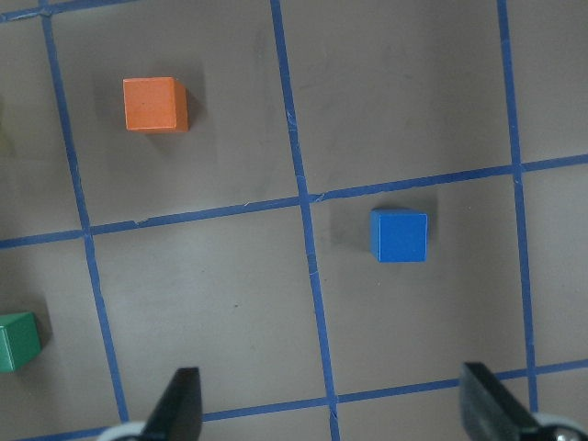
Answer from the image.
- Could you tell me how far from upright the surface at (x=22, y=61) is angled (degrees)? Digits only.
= 90
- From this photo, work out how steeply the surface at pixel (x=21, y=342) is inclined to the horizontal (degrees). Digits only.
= 89
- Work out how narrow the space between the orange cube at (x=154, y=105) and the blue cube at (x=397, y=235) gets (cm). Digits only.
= 20.8
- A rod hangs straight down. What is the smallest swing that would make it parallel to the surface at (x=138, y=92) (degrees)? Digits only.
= 88
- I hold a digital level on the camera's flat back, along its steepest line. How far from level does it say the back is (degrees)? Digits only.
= 7
